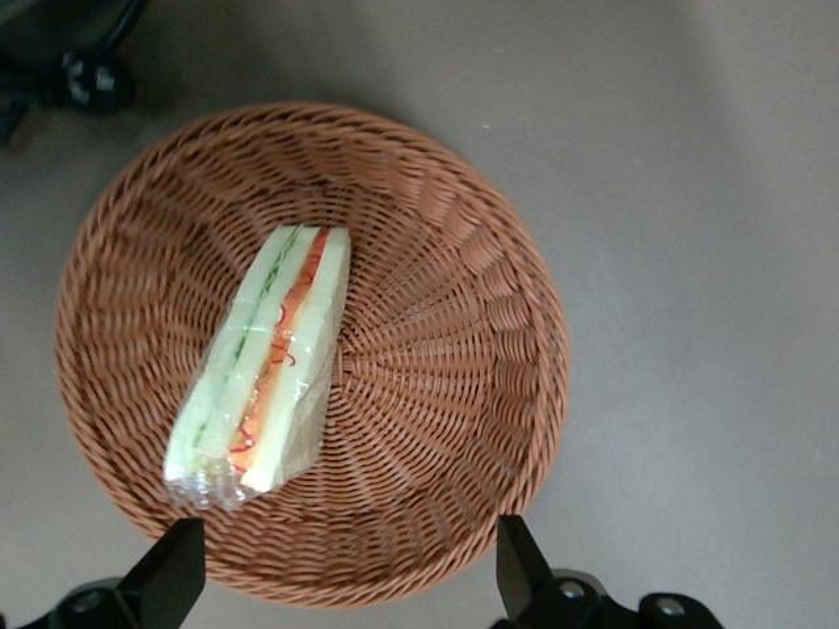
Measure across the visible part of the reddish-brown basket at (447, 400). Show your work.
Actual span: about 28.8 cm
Edges: (93, 209), (532, 496)
Span in pixels = sqrt((532 - 93)^2 + (496 - 209)^2) = 524 px
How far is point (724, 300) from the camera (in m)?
0.31
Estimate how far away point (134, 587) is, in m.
0.10
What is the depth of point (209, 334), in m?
0.32
